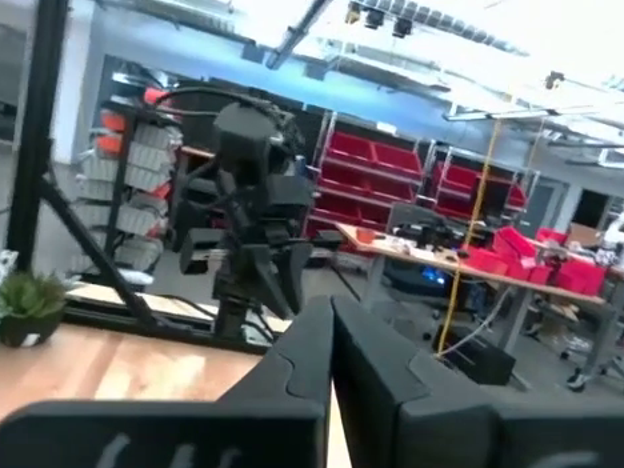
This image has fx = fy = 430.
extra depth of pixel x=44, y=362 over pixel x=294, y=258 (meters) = 0.12
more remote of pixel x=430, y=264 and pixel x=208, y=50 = pixel x=208, y=50
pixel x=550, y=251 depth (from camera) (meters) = 3.08
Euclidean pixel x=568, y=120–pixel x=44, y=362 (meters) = 5.84
